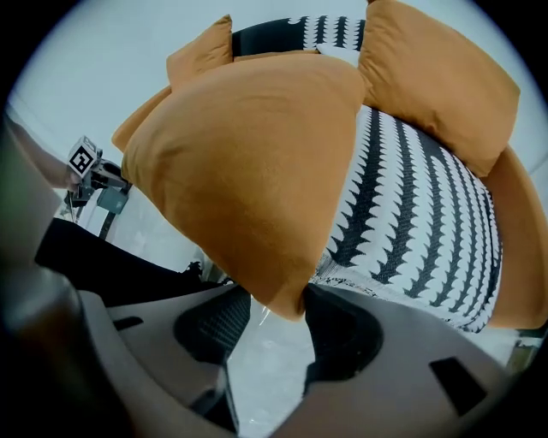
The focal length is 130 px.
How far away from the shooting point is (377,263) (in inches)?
5.10

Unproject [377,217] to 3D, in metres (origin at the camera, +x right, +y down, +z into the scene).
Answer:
(0.134, -0.001, 0.145)

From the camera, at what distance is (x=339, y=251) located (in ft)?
0.47

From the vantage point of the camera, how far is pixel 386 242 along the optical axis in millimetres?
134

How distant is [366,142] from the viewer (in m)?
0.18

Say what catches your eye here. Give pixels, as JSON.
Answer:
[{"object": "cushion", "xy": [249, 162]}]

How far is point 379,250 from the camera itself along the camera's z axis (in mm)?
133

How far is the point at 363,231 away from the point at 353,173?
0.09 metres

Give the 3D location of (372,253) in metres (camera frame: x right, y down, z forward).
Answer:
(0.119, 0.043, 0.135)

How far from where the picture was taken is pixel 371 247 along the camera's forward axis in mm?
137

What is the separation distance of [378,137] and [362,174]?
118 millimetres

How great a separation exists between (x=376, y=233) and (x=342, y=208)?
56 millimetres

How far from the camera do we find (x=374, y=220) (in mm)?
145

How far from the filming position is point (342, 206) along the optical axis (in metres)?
0.16

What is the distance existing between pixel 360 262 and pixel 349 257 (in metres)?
0.01
